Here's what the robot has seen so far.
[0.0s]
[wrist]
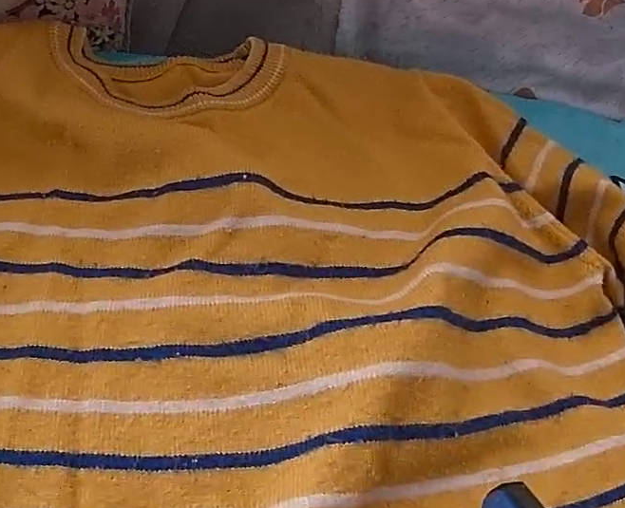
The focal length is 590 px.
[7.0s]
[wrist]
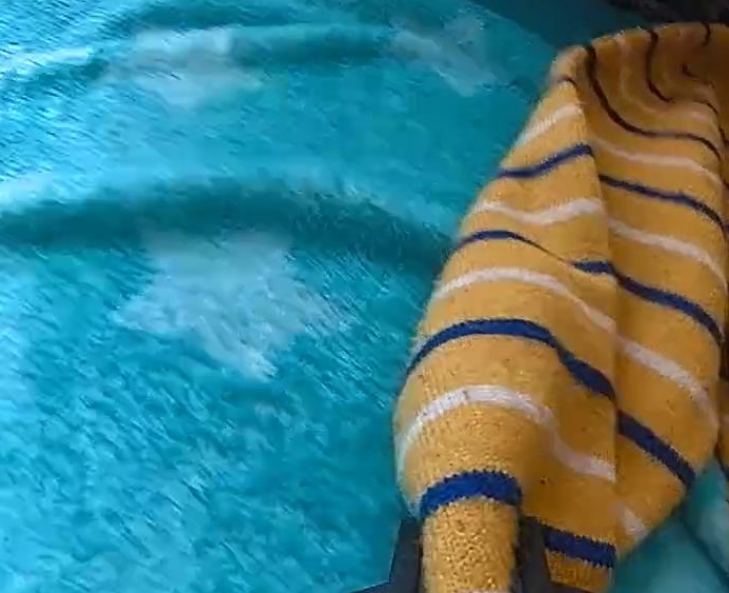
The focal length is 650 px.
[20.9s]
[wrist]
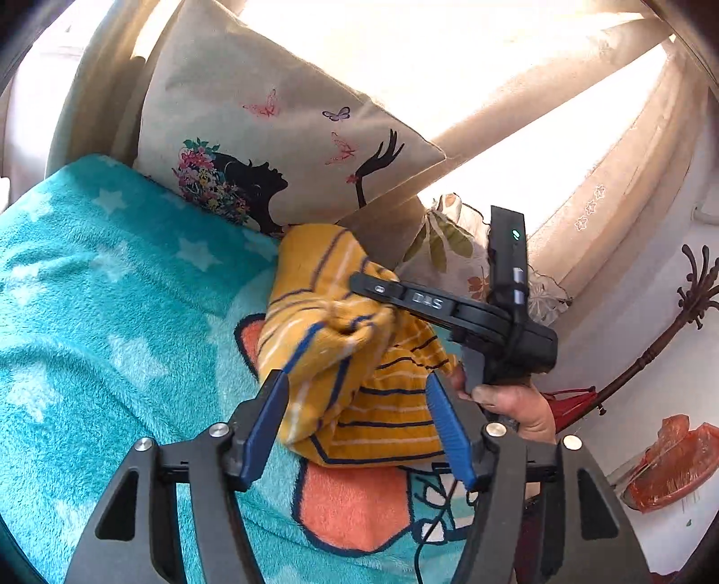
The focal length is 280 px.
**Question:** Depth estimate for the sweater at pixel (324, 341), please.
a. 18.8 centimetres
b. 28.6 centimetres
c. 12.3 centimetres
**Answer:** a

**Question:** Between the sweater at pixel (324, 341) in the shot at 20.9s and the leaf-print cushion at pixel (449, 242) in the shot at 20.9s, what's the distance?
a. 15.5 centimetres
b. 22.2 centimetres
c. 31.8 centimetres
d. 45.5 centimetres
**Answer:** c

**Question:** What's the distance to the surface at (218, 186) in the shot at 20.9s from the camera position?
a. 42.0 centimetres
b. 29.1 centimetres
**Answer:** b

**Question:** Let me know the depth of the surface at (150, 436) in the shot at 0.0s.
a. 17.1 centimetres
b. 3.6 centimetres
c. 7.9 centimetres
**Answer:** a

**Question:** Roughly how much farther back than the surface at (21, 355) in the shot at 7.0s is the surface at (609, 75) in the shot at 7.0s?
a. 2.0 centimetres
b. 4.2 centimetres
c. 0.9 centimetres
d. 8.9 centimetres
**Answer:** d

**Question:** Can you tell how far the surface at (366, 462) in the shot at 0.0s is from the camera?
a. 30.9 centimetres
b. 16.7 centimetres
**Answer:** b

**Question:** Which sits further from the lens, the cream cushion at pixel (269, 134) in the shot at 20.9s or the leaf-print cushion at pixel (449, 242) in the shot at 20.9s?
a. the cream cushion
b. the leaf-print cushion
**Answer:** b

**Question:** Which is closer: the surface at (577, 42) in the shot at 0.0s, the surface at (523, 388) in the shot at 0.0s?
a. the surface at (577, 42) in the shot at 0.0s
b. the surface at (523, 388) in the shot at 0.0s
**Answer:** b

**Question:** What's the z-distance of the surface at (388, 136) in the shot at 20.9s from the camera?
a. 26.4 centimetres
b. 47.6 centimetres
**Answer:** a

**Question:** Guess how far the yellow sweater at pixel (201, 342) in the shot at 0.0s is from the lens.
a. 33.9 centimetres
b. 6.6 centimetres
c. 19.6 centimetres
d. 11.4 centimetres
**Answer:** c

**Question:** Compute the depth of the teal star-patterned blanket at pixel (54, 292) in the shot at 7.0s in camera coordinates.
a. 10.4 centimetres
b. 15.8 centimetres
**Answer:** b

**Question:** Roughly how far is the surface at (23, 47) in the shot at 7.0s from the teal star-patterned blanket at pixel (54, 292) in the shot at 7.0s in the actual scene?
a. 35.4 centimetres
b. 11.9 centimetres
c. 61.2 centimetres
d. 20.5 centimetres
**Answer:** b

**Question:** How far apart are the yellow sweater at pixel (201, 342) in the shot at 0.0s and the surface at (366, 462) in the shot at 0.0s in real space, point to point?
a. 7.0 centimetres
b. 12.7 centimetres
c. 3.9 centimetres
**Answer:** a

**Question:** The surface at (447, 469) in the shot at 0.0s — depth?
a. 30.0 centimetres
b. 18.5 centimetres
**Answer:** b

